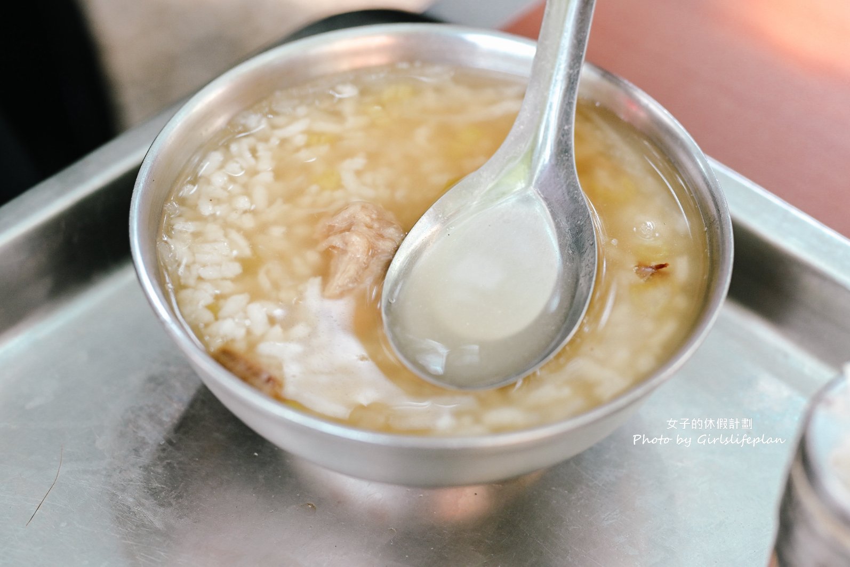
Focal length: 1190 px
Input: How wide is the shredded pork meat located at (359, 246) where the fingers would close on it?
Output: 0.7 inches.
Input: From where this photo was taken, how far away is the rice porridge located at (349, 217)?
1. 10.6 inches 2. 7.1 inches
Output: 1
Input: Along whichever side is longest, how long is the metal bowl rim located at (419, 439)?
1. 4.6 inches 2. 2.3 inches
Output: 1
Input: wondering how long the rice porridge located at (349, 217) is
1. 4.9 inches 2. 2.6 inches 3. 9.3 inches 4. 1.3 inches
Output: 1
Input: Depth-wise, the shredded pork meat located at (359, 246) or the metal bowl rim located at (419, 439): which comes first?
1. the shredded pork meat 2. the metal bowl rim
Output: 2
